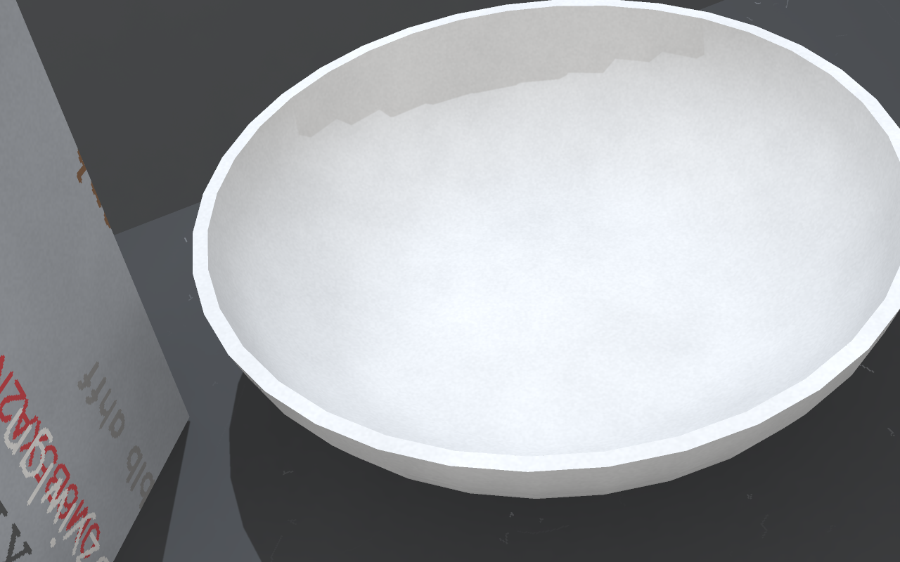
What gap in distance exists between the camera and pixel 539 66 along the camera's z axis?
283 mm

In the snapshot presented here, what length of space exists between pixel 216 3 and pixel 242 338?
0.441 metres

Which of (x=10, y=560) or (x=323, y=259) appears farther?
(x=323, y=259)

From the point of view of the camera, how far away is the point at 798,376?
212 millimetres

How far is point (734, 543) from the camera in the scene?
0.208 metres

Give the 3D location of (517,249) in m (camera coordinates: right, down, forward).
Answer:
(0.016, -0.007, 0.266)

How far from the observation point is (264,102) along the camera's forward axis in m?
0.668

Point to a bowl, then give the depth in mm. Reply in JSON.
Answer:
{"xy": [556, 245], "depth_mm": 266}

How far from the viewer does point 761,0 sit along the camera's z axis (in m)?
0.339

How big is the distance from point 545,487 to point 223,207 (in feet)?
0.317

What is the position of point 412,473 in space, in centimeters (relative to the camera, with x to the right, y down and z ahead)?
(-0.6, 3.2, 19.0)

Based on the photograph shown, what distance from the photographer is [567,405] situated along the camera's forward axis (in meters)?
0.231

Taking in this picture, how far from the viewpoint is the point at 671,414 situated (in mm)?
225

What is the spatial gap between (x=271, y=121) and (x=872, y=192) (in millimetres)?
127

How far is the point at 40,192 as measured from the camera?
0.188m

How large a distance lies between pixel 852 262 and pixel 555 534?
7.9 cm

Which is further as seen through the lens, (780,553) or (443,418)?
(443,418)

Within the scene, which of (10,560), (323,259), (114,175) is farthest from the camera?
(114,175)
